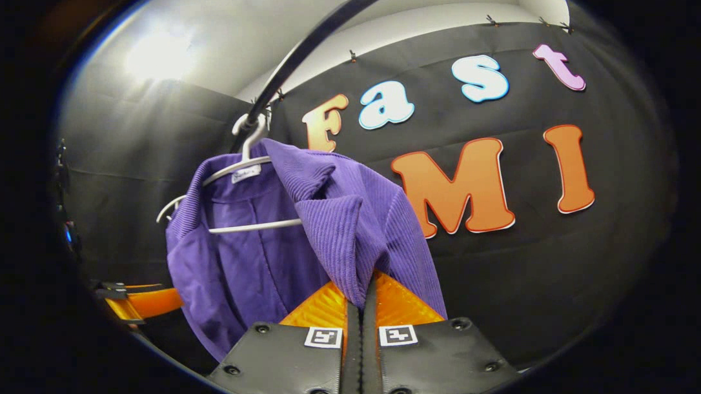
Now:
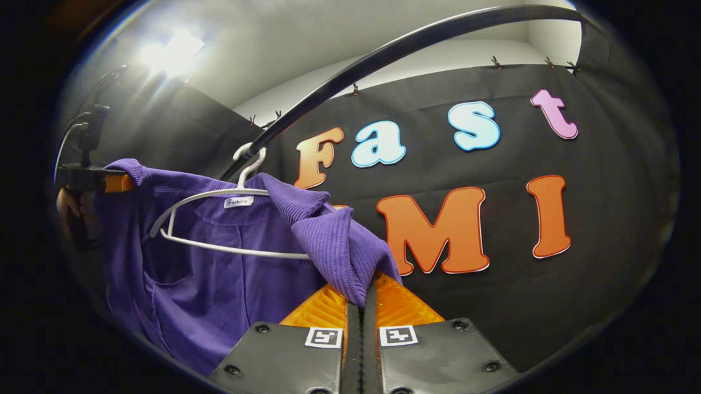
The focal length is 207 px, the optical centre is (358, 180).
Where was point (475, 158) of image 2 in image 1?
[486, 109]
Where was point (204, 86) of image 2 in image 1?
[200, 80]
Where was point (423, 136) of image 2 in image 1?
[430, 91]
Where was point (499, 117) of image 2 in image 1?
[505, 68]
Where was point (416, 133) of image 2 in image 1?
[421, 90]
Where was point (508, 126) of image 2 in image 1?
[515, 77]
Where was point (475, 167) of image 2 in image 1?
[488, 118]
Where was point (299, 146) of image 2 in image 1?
[304, 118]
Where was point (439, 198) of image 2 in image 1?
[455, 152]
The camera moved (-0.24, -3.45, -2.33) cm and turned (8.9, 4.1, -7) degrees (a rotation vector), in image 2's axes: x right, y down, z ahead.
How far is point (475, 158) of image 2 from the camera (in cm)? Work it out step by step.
Match in image 1: (486, 109)
Lens distortion: too large to triangulate
Depth by eye ≈ 63.4 cm
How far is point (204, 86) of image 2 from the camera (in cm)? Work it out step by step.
Match in image 1: (200, 80)
Lens distortion: too large to triangulate
Depth by eye ≈ 189.7 cm
